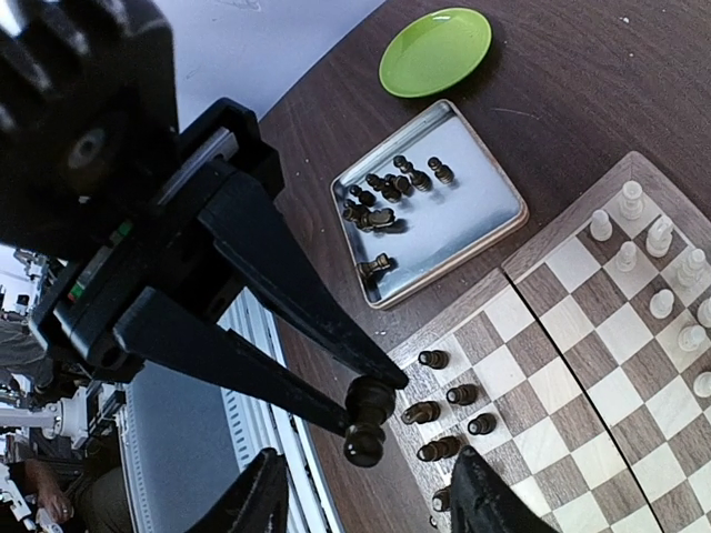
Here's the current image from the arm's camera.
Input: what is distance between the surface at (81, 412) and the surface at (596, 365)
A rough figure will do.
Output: The distance is about 1.08 m.
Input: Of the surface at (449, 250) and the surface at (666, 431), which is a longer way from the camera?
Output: Probably the surface at (449, 250).
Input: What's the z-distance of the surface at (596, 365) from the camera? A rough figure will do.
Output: 0.21 m from the camera.
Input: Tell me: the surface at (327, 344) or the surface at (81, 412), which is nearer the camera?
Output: The surface at (327, 344) is closer to the camera.
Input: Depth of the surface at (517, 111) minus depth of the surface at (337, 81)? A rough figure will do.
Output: Looks like -0.20 m.
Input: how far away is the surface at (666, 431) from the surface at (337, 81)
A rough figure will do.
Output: Close to 0.56 m.
